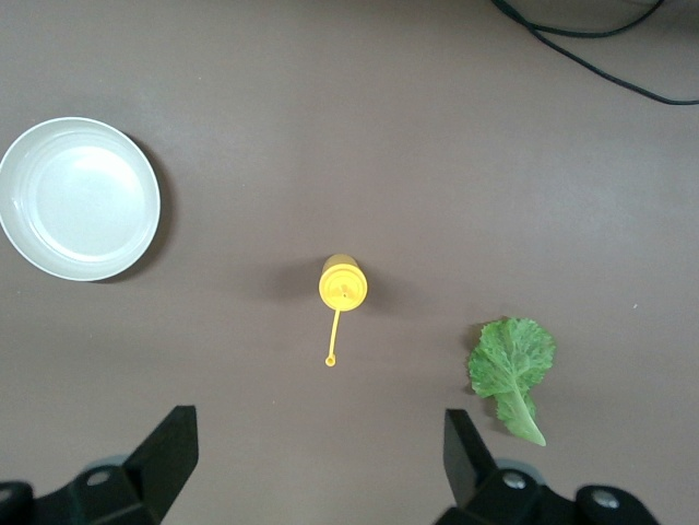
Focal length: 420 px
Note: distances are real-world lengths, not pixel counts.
Q: Pixel x=514, y=167 is how far from pixel x=644, y=247? Round it.
A: 0.21 m
Q: is pixel x=228, y=428 further away than 1 m from cam
A: no
Q: Depth to pixel x=514, y=167, please. Round it.
A: 0.55 m
Q: For this image, determine the depth of pixel x=644, y=247. Round it.
A: 0.57 m
Q: What depth does the camera see pixel x=535, y=108 at? Round it.
A: 0.54 m
Q: Where along the depth axis is pixel x=402, y=325, counting from the camera? Round it.
A: 0.57 m
